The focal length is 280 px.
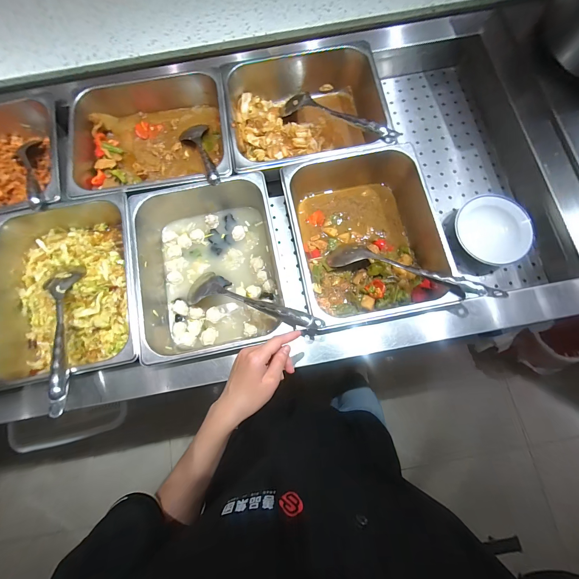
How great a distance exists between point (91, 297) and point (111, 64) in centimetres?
50.5

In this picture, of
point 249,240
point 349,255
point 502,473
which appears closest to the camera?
point 349,255

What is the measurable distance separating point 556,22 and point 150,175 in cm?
88.7

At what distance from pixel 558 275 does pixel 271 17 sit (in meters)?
0.803

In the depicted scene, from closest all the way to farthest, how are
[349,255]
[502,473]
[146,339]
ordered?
[146,339] < [349,255] < [502,473]

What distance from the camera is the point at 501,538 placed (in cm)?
114.8

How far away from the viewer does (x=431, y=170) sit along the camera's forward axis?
629 millimetres

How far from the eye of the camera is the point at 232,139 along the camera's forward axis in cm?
54.7

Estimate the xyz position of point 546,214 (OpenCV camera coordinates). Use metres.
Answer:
(0.505, -0.148, 0.546)

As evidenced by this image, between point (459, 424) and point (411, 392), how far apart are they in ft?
0.852

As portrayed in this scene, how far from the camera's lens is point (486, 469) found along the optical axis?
123.0cm

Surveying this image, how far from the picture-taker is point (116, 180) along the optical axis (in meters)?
0.585

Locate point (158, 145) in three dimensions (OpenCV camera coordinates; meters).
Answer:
(-0.293, -0.323, 0.623)

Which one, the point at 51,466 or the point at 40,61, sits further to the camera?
the point at 51,466

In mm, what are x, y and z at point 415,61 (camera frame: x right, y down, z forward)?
(304, -552, 671)

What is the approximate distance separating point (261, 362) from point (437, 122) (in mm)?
688

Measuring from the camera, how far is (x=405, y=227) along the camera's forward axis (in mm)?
585

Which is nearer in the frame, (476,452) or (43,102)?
(43,102)

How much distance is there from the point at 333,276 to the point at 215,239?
10.27 inches

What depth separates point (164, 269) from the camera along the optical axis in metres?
0.582

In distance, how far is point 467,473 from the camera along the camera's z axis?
1224 mm

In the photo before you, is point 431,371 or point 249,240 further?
point 431,371

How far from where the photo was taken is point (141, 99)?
2.051 ft
